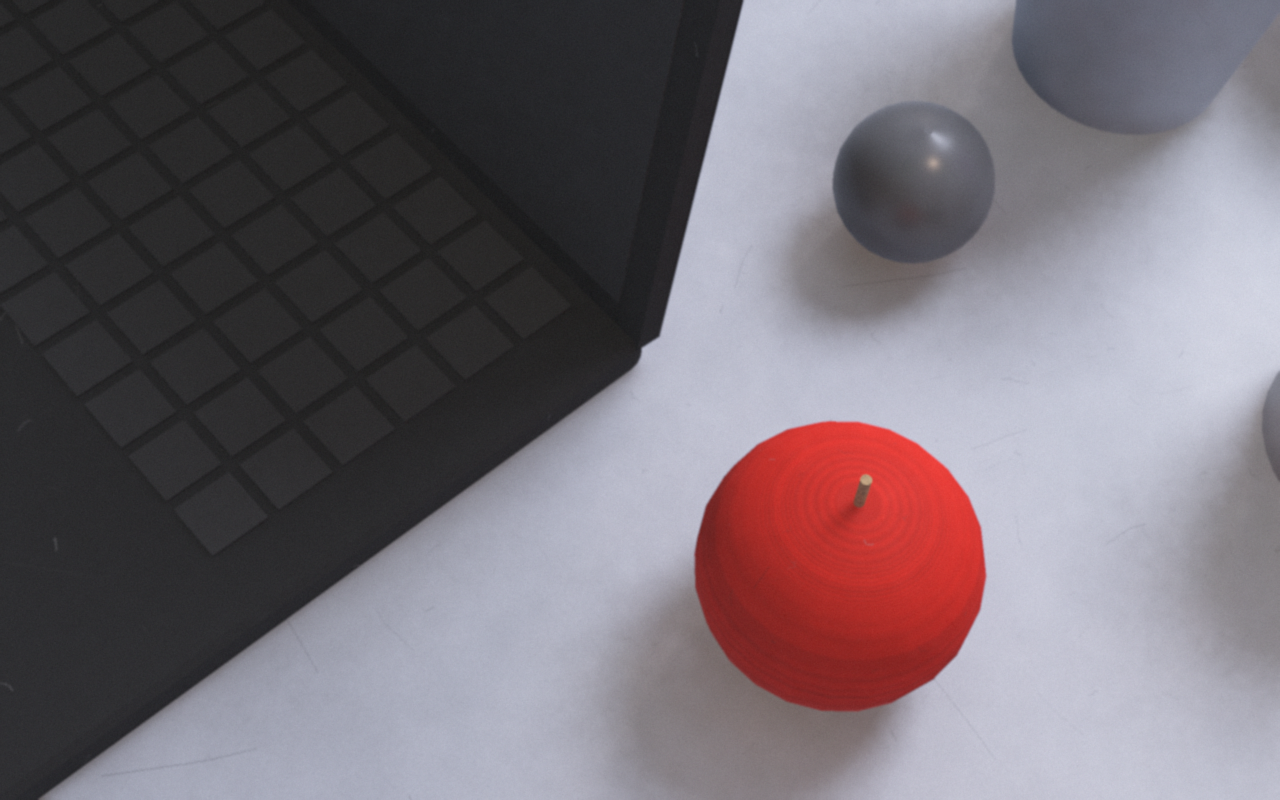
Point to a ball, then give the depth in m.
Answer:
(914, 182), 0.486 m

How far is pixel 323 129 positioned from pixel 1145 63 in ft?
0.73

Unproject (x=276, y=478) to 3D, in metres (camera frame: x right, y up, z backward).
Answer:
(-0.088, -0.019, -0.461)

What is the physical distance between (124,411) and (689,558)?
14.3 centimetres

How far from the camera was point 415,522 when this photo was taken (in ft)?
1.53

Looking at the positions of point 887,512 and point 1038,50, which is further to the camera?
point 1038,50

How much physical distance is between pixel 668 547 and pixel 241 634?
4.13 inches

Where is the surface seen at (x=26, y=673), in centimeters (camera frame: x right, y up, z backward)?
(-13.9, -6.2, -43.3)

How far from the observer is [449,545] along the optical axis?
1.537 ft

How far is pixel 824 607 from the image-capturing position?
406 mm

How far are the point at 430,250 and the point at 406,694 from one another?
0.392ft

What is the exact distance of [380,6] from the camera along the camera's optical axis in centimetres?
50.0

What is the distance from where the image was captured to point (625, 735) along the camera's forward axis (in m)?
0.45

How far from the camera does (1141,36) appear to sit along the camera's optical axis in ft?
1.65

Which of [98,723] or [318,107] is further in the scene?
[318,107]

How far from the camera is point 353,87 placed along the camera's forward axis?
525 mm

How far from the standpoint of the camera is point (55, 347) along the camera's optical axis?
1.563 ft

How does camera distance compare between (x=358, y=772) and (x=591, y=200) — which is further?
(x=591, y=200)
